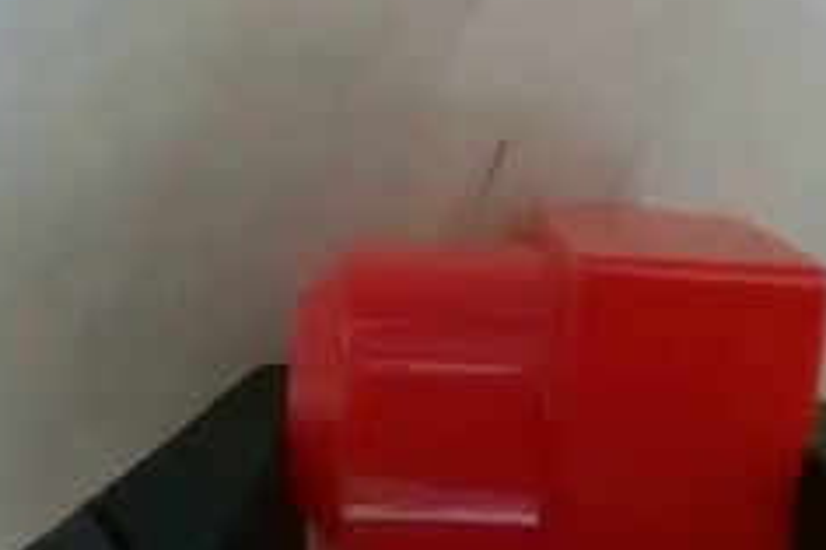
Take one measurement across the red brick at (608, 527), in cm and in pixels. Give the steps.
Physical size ≈ 3.6 cm
Endpoints: (305, 517), (788, 533)
Size in pixels = √((788 - 305)² + (533 - 517)²) = 483 px
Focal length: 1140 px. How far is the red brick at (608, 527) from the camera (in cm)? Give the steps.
Depth = focal length × physical size / size in pixels = 1140 × 3.6 / 483 = 8.5 cm
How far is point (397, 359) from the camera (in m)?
0.081
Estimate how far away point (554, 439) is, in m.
0.080
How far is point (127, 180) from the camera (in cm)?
10.1
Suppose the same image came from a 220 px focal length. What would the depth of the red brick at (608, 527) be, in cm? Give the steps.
Depth = focal length × physical size / size in pixels = 220 × 3.6 / 483 = 1.6 cm
